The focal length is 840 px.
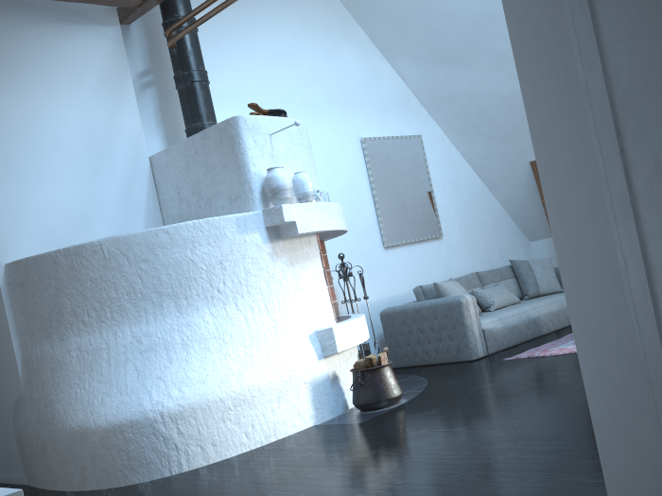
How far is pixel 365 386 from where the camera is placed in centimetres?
607

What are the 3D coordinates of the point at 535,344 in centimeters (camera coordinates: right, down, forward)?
(193, 91, 782)

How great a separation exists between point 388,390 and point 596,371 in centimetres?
378

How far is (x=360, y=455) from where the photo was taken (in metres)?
4.60

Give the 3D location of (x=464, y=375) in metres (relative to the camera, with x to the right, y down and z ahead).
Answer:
(1.10, 1.05, 6.80)

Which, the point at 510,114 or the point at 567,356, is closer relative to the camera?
the point at 567,356

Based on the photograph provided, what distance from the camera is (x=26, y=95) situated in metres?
6.39

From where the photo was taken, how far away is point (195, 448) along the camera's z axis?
17.5 ft

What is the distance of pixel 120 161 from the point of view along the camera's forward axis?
6.81 metres

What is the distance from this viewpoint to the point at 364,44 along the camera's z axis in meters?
9.26

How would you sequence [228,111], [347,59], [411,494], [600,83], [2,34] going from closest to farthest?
[600,83], [411,494], [2,34], [228,111], [347,59]

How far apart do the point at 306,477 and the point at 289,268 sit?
2.12 metres

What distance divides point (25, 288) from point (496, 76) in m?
5.38

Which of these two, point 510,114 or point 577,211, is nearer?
point 577,211

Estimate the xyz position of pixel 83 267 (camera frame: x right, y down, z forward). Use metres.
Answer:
(-1.67, 0.14, 5.74)

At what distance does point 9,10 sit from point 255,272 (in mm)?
2724

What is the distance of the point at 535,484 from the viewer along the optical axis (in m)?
3.33

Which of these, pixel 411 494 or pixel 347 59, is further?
pixel 347 59

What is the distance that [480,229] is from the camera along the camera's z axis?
10086mm

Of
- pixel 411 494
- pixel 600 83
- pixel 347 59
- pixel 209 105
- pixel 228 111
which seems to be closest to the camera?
pixel 600 83

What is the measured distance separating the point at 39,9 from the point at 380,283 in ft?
13.6

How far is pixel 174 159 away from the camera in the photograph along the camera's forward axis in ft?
22.1

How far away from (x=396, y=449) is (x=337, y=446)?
1.84 ft
